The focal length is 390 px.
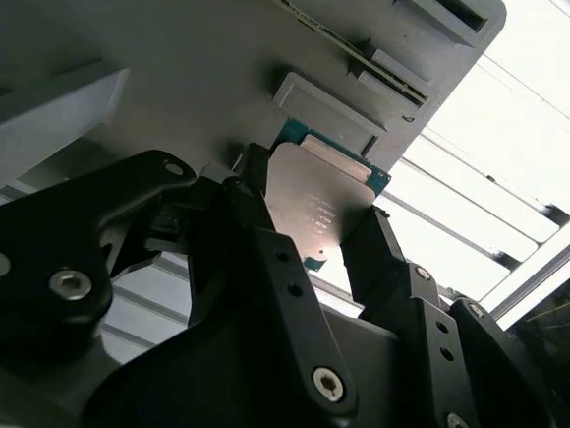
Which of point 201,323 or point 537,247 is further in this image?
point 537,247

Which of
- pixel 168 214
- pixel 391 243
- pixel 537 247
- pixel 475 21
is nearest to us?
pixel 168 214

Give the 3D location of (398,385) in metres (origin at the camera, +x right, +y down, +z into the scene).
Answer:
(0.023, 0.035, 0.078)

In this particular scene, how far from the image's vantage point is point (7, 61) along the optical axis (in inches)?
7.40

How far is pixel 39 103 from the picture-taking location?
131 millimetres

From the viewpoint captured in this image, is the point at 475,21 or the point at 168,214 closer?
the point at 168,214

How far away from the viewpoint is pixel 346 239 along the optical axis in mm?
153

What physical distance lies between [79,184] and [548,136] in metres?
0.227

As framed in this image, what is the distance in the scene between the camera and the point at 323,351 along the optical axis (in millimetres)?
66

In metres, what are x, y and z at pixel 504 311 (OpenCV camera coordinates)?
(0.154, 0.068, 0.269)

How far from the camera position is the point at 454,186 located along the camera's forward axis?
22.4 cm

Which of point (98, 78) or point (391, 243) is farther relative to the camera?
point (98, 78)

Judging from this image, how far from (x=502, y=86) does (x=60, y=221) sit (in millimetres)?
207

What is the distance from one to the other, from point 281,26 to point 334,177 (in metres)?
0.085

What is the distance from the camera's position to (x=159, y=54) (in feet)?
0.609

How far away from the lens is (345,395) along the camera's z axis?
61 millimetres

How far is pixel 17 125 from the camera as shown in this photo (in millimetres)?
121

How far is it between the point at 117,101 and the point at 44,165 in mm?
61

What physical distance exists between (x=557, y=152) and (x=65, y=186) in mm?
238

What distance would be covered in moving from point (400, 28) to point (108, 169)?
148 millimetres

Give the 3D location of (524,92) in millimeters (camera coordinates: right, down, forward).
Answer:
(123, -62, 196)

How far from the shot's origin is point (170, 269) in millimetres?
259

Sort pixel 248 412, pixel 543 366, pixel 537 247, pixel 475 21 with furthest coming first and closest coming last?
pixel 543 366, pixel 537 247, pixel 475 21, pixel 248 412
